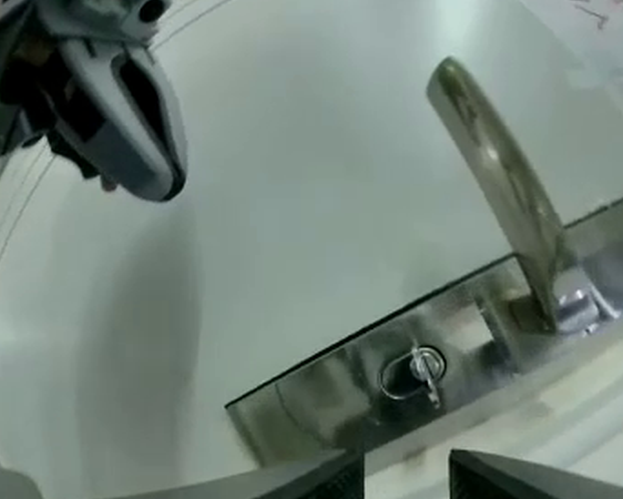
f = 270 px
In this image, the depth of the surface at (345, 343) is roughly 16cm.
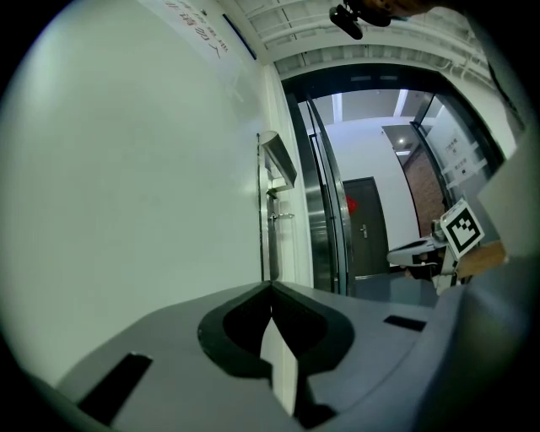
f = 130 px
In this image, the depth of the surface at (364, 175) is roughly 274cm.
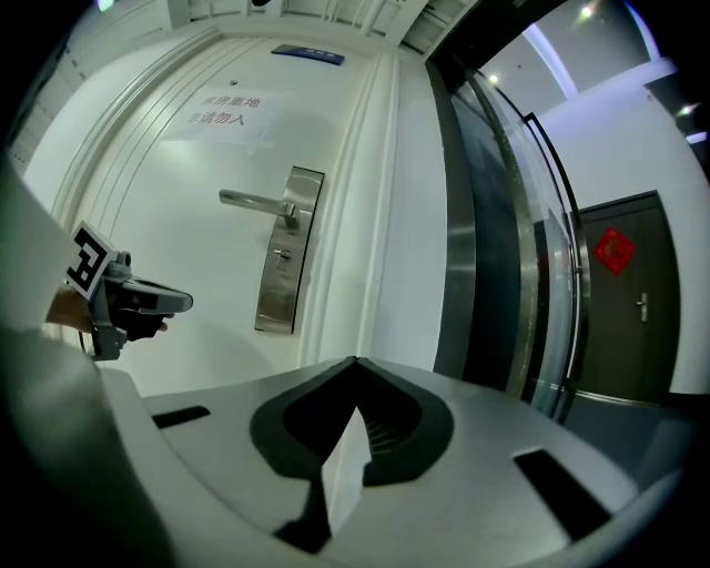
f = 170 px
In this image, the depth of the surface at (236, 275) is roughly 27cm.
